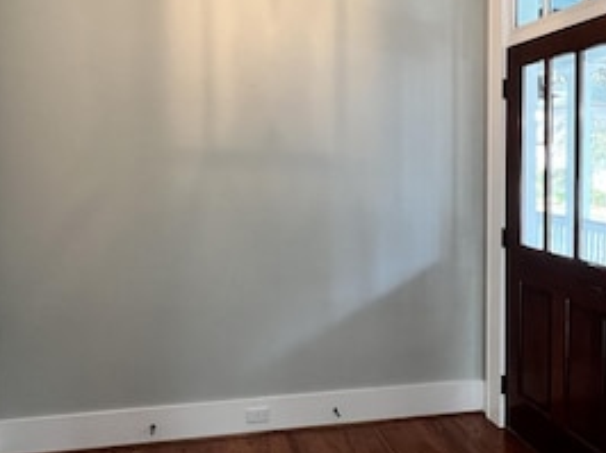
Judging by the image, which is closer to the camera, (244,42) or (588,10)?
(588,10)

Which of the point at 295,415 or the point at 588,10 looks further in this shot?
the point at 295,415

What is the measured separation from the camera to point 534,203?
9.80 feet

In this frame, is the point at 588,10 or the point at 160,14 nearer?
the point at 588,10

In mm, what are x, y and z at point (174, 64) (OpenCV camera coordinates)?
(-637, -814, 2989)

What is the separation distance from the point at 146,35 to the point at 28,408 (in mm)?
1900

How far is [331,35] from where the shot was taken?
3131mm

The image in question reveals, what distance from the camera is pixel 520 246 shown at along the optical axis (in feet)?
10.2

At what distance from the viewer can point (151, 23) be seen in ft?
9.66

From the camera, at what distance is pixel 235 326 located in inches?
127

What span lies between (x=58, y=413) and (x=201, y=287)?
902 millimetres

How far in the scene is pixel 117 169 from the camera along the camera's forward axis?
300 centimetres

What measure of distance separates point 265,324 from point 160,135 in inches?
43.8

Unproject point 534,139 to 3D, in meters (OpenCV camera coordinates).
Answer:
(1.15, -0.44, 2.96)

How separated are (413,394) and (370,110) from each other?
1582 millimetres

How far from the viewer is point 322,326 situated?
3.31 metres

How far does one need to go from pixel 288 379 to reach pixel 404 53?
1.85m

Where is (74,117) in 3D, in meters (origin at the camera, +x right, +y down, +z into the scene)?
(-1.10, -0.54, 2.93)

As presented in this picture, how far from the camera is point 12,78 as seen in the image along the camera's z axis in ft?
9.34

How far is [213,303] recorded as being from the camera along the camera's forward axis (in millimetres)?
3182

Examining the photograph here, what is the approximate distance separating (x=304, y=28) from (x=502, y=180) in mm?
1325
